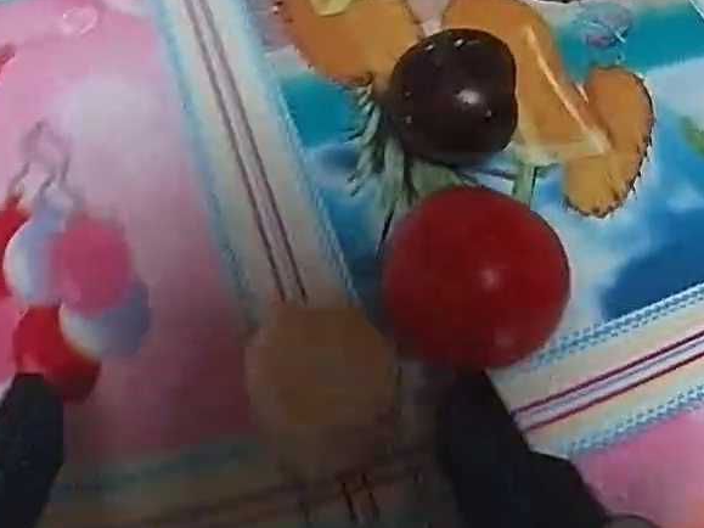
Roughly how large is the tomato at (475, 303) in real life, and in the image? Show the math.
Real span ≈ 2.9 cm
Edges: (475, 186), (475, 368)
Span in pixels = 368 − 186 = 182 px
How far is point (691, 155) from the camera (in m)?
0.150
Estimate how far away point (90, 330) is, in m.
0.137
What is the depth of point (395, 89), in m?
0.145
